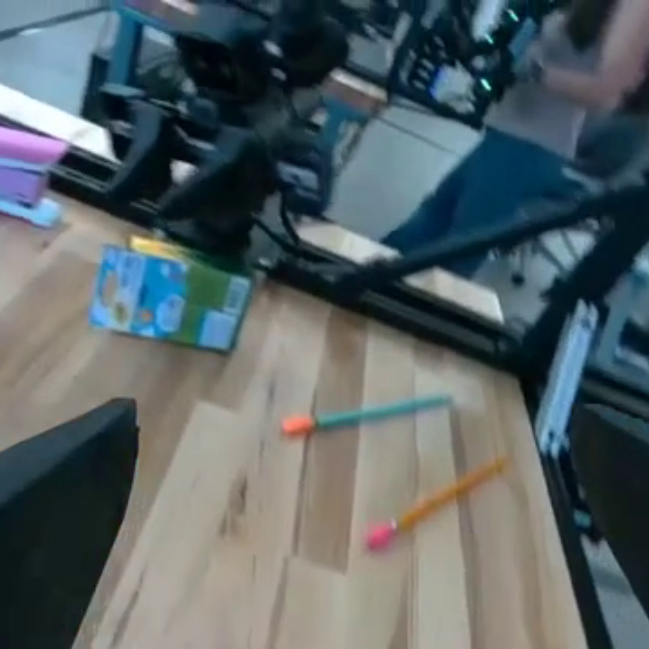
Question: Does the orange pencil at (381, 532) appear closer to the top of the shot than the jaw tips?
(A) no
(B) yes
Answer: A

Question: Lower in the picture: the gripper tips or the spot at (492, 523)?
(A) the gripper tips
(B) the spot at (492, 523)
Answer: B

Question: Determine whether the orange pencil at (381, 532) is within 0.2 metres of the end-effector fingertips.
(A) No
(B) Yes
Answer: A

